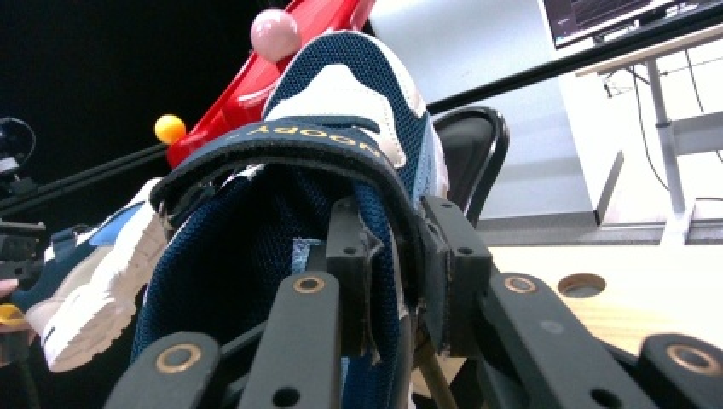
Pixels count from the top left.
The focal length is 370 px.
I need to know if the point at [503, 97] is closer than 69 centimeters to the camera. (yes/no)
no
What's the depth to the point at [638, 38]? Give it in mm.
Close to 825 millimeters.
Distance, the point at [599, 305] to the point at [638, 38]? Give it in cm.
About 75 centimeters, straight-line.
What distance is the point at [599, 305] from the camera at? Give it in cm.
Roughly 38 centimeters from the viewpoint.
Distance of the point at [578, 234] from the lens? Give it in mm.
Depth: 1637 millimeters.
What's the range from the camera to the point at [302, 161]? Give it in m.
About 0.09 meters.
